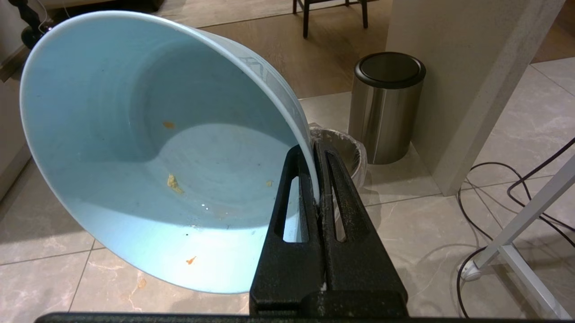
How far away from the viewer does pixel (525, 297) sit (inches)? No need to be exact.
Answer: 27
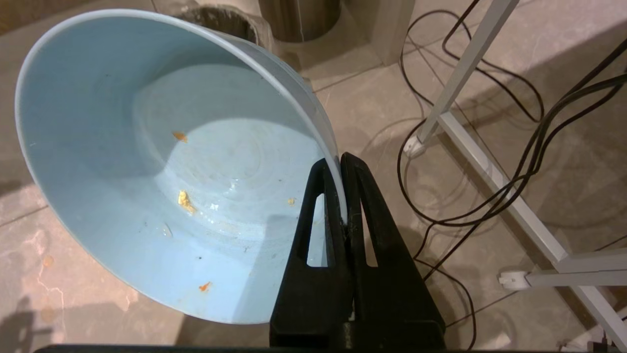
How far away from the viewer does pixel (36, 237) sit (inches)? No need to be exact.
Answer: 29
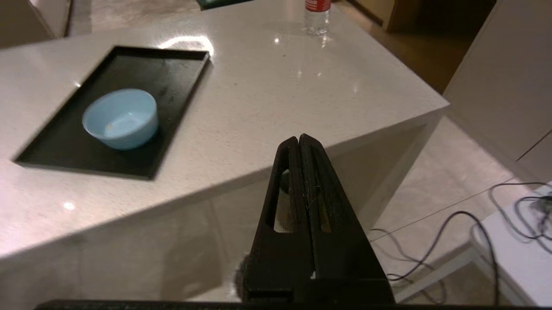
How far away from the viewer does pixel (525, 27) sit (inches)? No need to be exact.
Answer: 48
